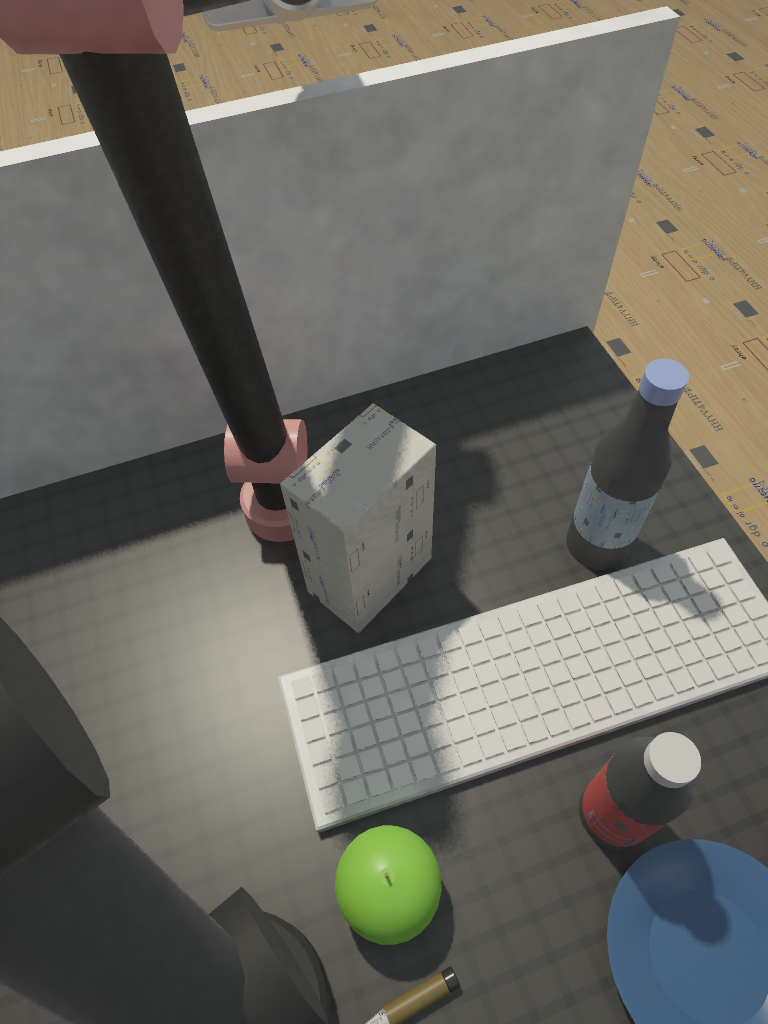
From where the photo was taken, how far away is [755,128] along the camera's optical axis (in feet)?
8.135

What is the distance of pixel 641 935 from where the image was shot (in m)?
0.521

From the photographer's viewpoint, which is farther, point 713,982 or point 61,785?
point 713,982

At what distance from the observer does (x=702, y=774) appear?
1.927 feet

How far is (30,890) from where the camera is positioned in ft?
0.866

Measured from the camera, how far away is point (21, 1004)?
517 millimetres

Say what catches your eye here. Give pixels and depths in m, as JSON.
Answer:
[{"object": "box", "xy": [363, 514], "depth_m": 0.527}, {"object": "bottle", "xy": [640, 790], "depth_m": 0.459}]

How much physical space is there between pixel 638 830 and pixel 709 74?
302.2 cm

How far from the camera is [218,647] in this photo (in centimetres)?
66.1

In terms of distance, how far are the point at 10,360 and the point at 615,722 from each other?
0.598 metres

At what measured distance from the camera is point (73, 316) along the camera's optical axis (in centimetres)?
62.3

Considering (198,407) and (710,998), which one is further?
(198,407)

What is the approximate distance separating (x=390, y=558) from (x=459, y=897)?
0.263 meters

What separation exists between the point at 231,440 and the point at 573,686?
0.357 metres

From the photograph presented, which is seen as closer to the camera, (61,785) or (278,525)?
(61,785)

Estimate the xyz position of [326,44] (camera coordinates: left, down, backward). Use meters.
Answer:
(0.228, -1.853, -2.902)

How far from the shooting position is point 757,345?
6.306 feet

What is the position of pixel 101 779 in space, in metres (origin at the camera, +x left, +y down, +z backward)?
(0.106, 0.100, -0.275)
